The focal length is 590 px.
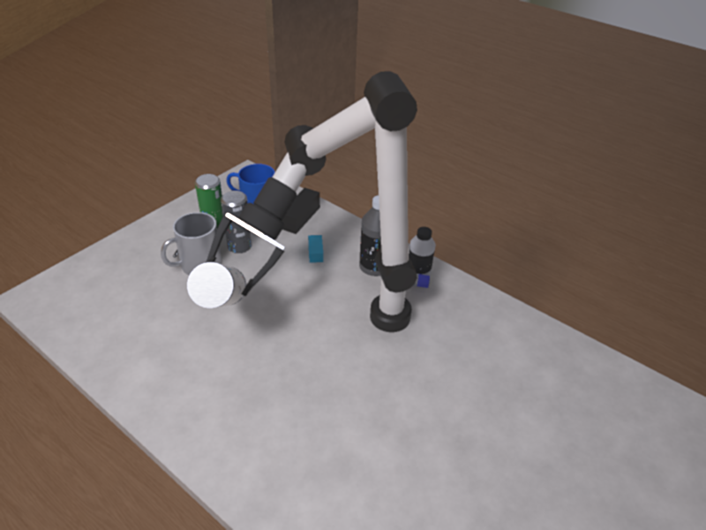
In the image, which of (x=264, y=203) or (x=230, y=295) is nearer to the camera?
(x=230, y=295)

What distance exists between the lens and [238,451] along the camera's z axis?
93.9cm

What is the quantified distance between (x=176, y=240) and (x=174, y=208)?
0.243m

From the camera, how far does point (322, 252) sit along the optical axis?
1.264 metres

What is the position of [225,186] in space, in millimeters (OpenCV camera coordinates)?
(-316, -194, 1473)

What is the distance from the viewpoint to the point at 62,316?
1137 mm

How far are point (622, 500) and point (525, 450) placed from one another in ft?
0.503

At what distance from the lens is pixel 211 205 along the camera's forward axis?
127.1cm

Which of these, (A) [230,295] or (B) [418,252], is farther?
(B) [418,252]

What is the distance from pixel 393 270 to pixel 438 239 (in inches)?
68.36

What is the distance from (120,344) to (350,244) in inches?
20.46

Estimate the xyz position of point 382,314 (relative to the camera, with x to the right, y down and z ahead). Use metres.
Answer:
(0.056, 0.092, 1.123)

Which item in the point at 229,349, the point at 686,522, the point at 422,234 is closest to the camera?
the point at 686,522

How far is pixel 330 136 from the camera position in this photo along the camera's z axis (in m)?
0.924

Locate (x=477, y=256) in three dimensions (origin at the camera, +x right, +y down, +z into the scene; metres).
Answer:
(0.557, -0.037, 2.654)

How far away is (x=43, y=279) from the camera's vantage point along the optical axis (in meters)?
1.210

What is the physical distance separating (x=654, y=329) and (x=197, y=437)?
2020mm

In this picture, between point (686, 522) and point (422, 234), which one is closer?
point (686, 522)

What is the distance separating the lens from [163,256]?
1186mm

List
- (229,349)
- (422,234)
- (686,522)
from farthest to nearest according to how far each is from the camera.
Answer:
(422,234) → (229,349) → (686,522)

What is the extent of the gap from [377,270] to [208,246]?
0.347 meters

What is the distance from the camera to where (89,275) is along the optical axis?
4.016 feet

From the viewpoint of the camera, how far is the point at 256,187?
4.431 feet
